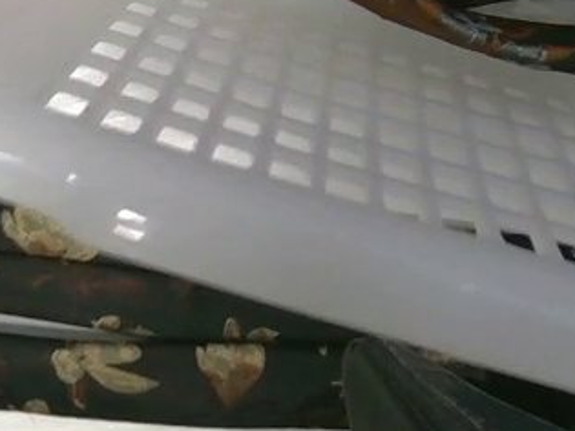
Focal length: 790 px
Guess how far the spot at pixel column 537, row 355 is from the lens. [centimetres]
13.4 cm
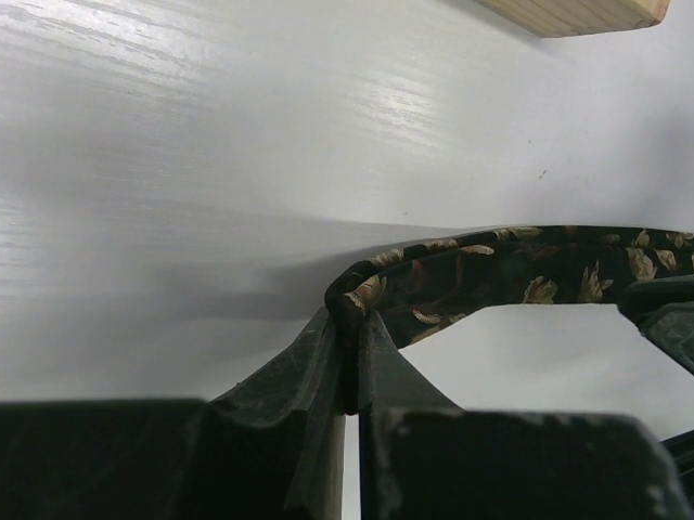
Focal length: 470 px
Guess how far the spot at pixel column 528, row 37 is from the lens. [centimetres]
18.8 cm
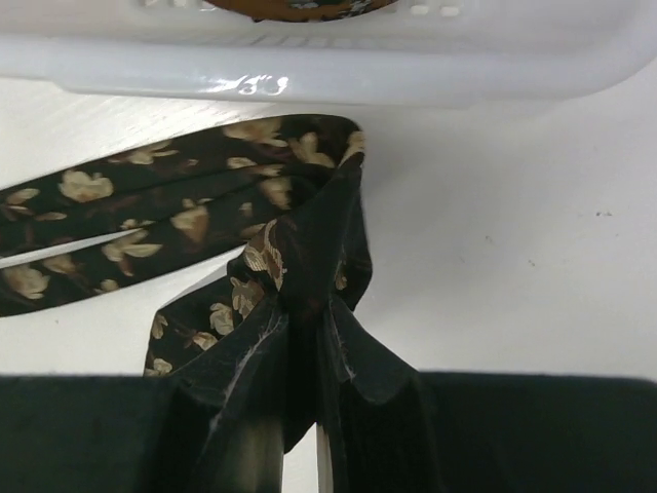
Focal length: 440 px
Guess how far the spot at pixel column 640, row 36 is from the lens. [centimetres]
13.8 cm
